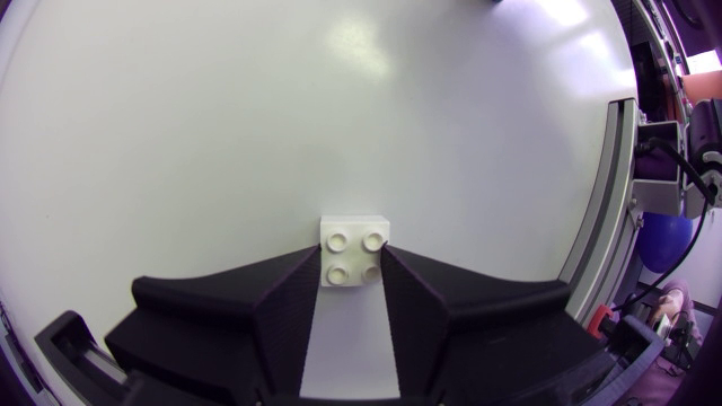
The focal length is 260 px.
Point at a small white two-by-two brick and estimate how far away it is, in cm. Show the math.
Pixel: (352, 250)
Endpoints: (354, 215), (354, 287)
Span in pixels = 287 - 215 = 72 px
True span ≈ 3.6 cm
Depth = focal length × true span / span in pixels = 260 × 3.6 / 72 = 13.0 cm
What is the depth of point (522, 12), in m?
0.14
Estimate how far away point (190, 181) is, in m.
0.12
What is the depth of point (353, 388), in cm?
13.8
